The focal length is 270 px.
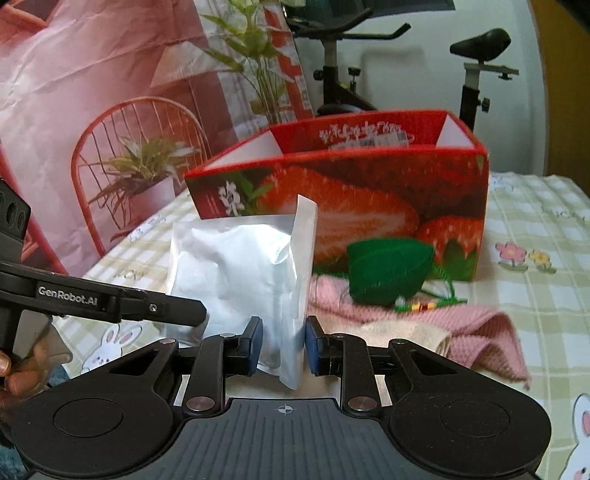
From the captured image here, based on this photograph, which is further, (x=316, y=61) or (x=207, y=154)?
(x=316, y=61)

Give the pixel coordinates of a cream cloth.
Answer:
(405,336)

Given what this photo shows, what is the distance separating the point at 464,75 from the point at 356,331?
1264 mm

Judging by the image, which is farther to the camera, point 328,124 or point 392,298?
point 328,124

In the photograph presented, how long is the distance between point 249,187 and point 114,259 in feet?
1.28

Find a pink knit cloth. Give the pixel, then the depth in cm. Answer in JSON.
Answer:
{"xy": [479, 332], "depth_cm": 15.5}

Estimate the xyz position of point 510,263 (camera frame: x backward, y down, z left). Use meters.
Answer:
(-0.220, 0.005, -0.245)

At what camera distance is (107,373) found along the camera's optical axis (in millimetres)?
60

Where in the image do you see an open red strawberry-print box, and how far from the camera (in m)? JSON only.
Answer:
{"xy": [368, 206], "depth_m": 0.225}

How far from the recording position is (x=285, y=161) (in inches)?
9.19

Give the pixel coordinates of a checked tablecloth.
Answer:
(534, 295)

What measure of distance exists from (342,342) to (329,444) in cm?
5.0

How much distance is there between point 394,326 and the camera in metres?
0.18

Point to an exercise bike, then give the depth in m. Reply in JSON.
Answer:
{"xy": [475, 74], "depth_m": 0.590}

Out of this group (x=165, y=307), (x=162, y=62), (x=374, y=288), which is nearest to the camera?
(x=165, y=307)

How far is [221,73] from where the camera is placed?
722mm

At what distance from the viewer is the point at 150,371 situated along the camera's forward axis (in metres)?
0.07

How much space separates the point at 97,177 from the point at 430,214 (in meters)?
0.71

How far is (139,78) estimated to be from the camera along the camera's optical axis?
0.55 m

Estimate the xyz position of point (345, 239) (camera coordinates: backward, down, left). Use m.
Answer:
(-0.257, -0.018, -0.060)

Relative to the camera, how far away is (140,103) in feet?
1.92

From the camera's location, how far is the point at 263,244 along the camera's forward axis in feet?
0.52

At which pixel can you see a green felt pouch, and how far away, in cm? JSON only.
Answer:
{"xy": [387, 273], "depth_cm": 19.2}
